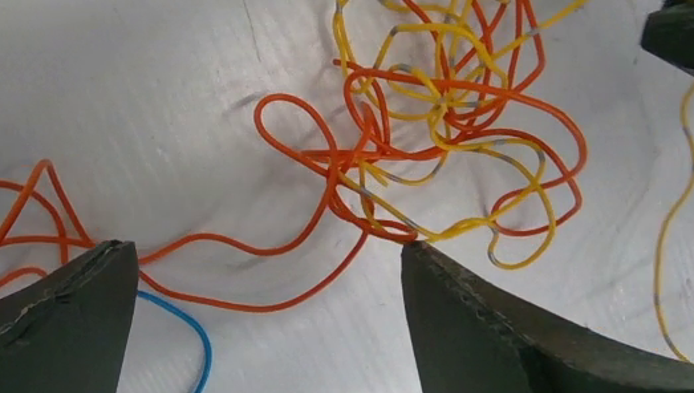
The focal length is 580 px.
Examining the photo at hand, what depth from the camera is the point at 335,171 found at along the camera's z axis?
6.93 inches

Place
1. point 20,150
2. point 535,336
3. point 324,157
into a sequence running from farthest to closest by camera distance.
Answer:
point 324,157
point 20,150
point 535,336

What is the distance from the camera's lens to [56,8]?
14.3cm

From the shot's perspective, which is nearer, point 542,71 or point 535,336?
point 535,336

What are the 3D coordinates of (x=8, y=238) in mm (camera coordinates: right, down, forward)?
(-93, 12, 148)

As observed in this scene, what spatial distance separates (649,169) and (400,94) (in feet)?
0.322

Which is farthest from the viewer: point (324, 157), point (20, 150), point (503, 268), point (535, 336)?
point (503, 268)

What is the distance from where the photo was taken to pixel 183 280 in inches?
6.58

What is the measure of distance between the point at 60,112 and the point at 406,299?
10.5 cm

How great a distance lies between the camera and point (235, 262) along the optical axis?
0.171m

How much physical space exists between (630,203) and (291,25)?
0.135 metres

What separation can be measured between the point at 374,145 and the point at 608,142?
0.085 m

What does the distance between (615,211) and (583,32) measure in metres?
0.063

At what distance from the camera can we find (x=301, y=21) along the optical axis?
0.166 meters

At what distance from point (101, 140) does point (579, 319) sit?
0.173 m

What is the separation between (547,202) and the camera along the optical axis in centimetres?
20.4

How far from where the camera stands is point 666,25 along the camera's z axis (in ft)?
0.539

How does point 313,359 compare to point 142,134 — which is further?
point 313,359

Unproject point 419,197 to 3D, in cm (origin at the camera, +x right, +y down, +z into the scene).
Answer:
(2.2, 0.0, 18.8)

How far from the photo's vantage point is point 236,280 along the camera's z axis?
0.566 ft

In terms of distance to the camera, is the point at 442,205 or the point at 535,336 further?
the point at 442,205

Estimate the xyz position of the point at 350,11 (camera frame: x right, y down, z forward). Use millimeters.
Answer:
(1, -55, 170)

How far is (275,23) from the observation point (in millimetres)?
163
